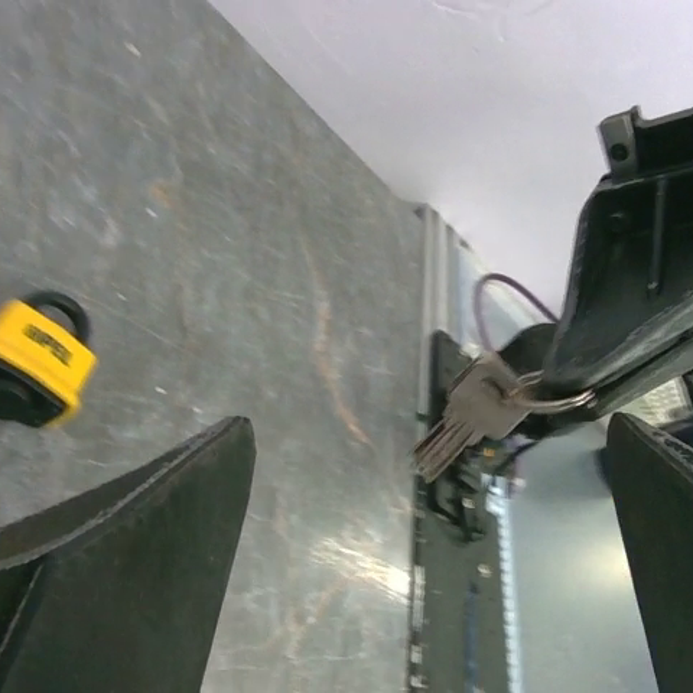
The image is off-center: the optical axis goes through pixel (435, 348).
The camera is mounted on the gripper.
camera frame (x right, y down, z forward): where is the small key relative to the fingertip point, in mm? (14, -2, 7)
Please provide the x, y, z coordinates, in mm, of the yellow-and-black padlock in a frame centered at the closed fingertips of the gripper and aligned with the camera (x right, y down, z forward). (-169, -11, 105)
